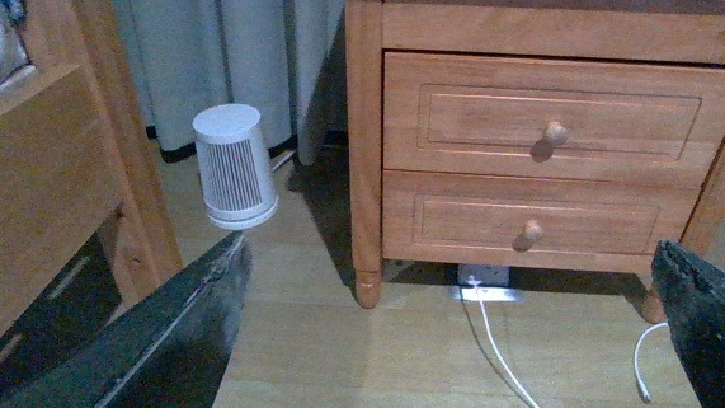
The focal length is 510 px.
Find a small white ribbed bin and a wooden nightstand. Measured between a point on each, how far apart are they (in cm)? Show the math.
Small white ribbed bin: at (241, 198), depth ≈ 81.4 cm
Wooden nightstand: at (565, 95), depth ≈ 52.6 cm
Offset across the image ≈ 45.0 cm
Depth offset = 81.4 - 52.6 = 28.8 cm
Straight-line distance = sqrt(offset across the image^2 + depth offset^2) = sqrt(45.0^2 + 28.8^2) = 53.4 cm
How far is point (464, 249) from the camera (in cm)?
65.8
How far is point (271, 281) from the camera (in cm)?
77.4
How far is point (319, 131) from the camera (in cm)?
98.0
